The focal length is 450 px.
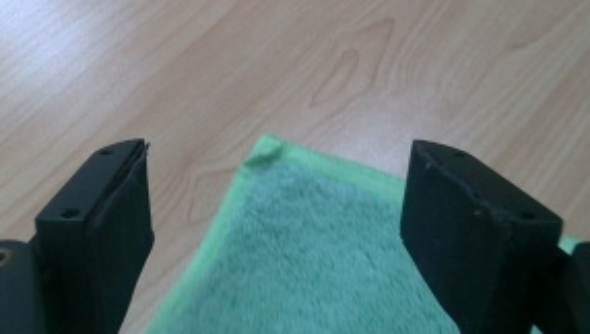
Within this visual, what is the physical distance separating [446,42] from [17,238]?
0.193 meters

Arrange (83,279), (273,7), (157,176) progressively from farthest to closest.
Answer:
(273,7), (157,176), (83,279)

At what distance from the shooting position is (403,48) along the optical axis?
202 mm

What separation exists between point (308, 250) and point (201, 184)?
0.048 meters

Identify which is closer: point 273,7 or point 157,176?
point 157,176

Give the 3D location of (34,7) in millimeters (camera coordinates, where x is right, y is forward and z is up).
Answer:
(-133, 216, 81)

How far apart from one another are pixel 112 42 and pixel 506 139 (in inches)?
6.86

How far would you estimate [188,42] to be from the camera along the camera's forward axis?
204 millimetres

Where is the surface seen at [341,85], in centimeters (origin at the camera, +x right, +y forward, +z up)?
(1.9, 19.2, 3.4)

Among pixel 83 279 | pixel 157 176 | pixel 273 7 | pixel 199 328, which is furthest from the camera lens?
pixel 273 7

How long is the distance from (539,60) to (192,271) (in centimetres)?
16.5

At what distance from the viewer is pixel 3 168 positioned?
17.1 centimetres

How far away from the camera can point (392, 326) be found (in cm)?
14.3

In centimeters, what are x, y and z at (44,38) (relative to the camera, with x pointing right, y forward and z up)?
(-12.1, 20.6, 6.2)

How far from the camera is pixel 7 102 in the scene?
18.7 centimetres

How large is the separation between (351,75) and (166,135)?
82mm

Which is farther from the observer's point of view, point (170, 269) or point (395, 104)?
point (395, 104)

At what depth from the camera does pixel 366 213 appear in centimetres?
16.3

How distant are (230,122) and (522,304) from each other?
0.421 feet

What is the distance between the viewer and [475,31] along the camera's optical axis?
20.6cm

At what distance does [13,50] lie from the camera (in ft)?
0.663

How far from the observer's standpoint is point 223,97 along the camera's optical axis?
18.8 cm
